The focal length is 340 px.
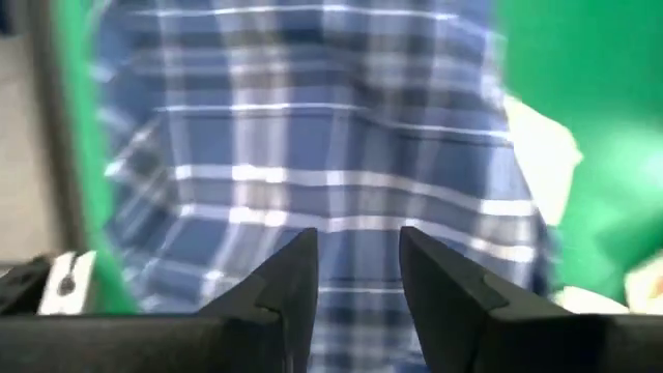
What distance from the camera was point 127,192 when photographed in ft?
0.48

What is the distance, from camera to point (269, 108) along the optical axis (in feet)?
0.44

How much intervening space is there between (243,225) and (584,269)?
338 millimetres

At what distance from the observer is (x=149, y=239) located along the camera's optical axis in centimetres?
14.4

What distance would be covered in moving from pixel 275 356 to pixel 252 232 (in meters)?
0.09

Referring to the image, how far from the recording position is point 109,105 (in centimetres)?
14.9

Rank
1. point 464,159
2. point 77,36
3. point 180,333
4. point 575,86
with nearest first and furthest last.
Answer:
point 180,333 → point 464,159 → point 77,36 → point 575,86

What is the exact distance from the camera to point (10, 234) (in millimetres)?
195

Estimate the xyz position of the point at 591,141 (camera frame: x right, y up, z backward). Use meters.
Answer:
(0.215, 0.038, -0.276)

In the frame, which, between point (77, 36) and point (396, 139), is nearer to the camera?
point (396, 139)

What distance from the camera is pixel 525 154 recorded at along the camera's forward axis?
0.20 m

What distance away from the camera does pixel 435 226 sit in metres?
0.13

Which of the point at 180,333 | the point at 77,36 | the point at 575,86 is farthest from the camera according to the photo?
the point at 575,86

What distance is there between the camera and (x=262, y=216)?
14.2 cm

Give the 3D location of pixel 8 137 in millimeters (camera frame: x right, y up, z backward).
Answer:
(-177, 27, -182)

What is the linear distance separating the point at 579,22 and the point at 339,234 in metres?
0.25

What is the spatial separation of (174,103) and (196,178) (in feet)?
0.11

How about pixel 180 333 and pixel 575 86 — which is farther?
pixel 575 86

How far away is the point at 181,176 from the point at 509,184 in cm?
13.5

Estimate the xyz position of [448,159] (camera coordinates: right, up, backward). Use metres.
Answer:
(0.043, 0.011, -0.124)

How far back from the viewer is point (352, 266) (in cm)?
13.6

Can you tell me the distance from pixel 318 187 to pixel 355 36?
57 millimetres

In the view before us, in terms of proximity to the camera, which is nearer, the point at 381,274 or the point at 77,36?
the point at 381,274
